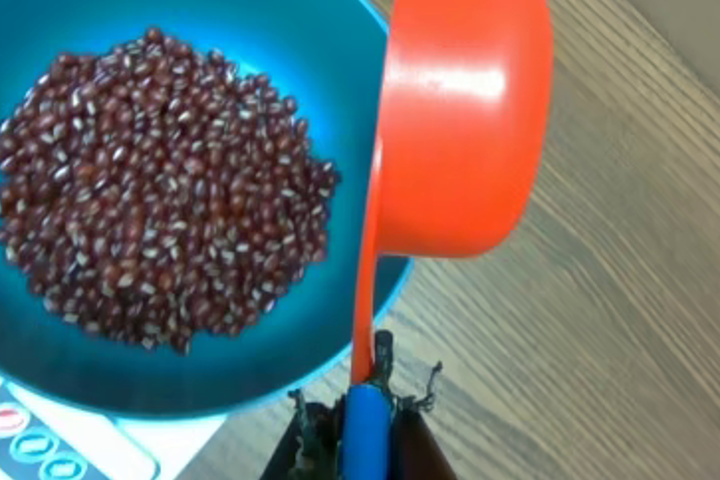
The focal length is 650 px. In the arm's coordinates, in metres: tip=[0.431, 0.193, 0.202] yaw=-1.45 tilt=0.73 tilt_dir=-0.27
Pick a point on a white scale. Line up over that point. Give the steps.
White scale: pixel (40, 475)
Spot straight below the gripper: (265, 399)
Error right in the picture ≈ -0.070 m
Error up in the picture ≈ -0.032 m
Picture right, in the arm's axes = (cos(yaw), sin(yaw)) = (cos(-1.45), sin(-1.45)) = (0.121, -0.993)
Picture up, in the arm's axes = (-sin(yaw), cos(yaw)) = (0.993, 0.121)
Move = error right * picture right + error up * picture up = -0.070 * (0.121, -0.993) + (-0.032) * (0.993, 0.121) = (-0.040, 0.066) m
Goal = tip + move = (0.431, 0.193) + (-0.040, 0.066) = (0.391, 0.259) m
Distance to move = sqrt((-0.040)^2 + 0.066^2) = 0.077 m
Lined up before moving (within 0.02 m)? 0.077 >= 0.02, so no
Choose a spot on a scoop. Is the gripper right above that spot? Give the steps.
Scoop: pixel (465, 100)
Spot straight below the gripper: (265, 399)
Error right in the picture ≈ 0.012 m
Error up in the picture ≈ 0.053 m
Picture right, in the arm's axes = (cos(yaw), sin(yaw)) = (cos(-1.45), sin(-1.45)) = (0.121, -0.993)
Picture up, in the arm's axes = (-sin(yaw), cos(yaw)) = (0.993, 0.121)
Move = error right * picture right + error up * picture up = 0.012 * (0.121, -0.993) + 0.053 * (0.993, 0.121) = (0.054, -0.006) m
Goal = tip + move = (0.431, 0.193) + (0.054, -0.006) = (0.485, 0.187) m
Distance to move = sqrt(0.054^2 + (-0.006)^2) = 0.054 m
Lined up (within 0.02 m)? 0.054 >= 0.02, so no
